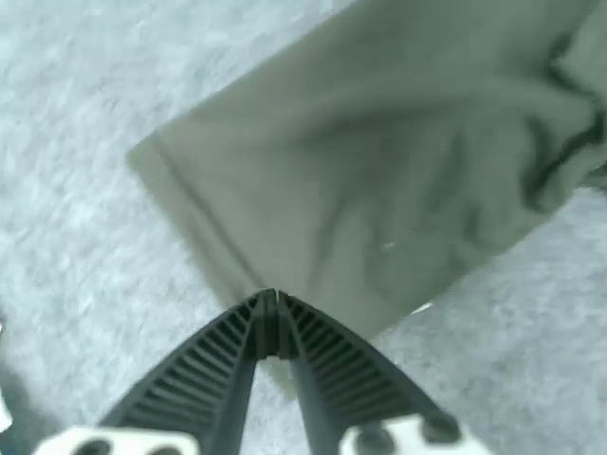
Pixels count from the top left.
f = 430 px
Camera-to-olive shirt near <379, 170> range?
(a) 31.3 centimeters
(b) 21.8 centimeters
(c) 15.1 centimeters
b
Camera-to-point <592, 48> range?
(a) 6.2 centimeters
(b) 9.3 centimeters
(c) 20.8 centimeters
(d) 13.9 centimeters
c
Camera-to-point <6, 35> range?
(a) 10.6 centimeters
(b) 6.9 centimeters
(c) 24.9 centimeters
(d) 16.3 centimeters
c
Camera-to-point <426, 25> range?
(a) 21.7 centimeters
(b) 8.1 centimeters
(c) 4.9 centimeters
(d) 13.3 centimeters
a
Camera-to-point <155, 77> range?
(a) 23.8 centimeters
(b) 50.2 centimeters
a
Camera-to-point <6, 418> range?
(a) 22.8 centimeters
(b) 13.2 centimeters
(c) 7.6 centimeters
a
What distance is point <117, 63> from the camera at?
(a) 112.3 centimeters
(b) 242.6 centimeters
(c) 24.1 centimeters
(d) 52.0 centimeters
c
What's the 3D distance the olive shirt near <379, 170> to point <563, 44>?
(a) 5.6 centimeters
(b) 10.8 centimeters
b
